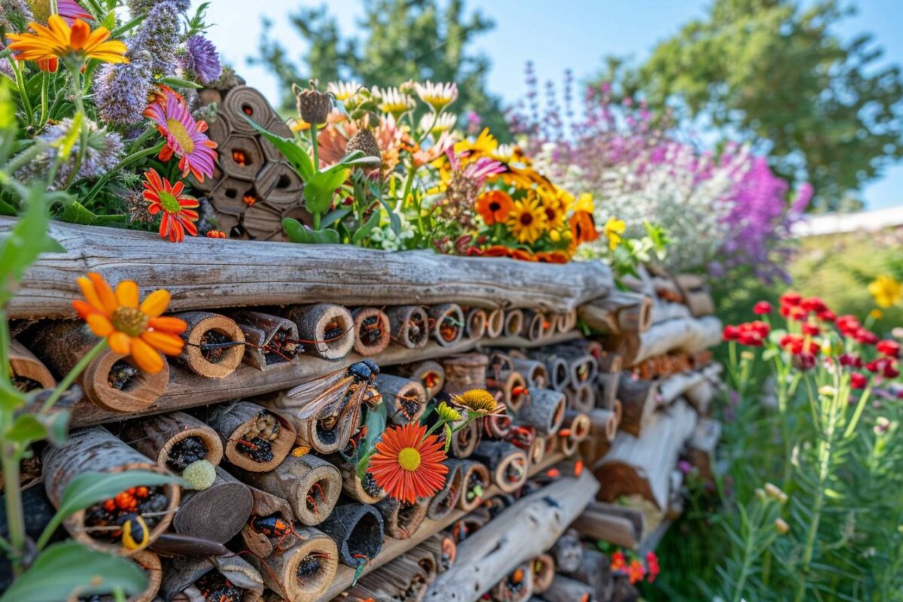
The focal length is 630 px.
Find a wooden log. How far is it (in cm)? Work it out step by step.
Position in the image: (101, 372)
Endpoints: (36, 333), (155, 399)
Size in pixels = sqrt((155 - 36)**2 + (399 - 333)**2) = 136 px
True size ~ 9.8 cm
Distance = focal length * true size / size in pixels = 630 * 9.8 / 136 = 45.4 cm
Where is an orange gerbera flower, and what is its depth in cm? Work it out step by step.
Position in the image: (65, 44)
Endpoints: (10, 41), (125, 45)
Size in pixels = sqrt((125 - 10)**2 + (45 - 41)**2) = 115 px
True size ~ 7.6 cm
Distance = focal length * true size / size in pixels = 630 * 7.6 / 115 = 41.6 cm
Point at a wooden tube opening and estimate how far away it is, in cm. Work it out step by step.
Position in the image: (105, 461)
Endpoints: (48, 447), (159, 533)
Size in pixels = sqrt((159 - 48)**2 + (533 - 447)**2) = 140 px
True size ~ 9.5 cm
Distance = focal length * true size / size in pixels = 630 * 9.5 / 140 = 42.8 cm
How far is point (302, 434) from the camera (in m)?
0.56
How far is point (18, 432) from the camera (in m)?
0.31
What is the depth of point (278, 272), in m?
0.57
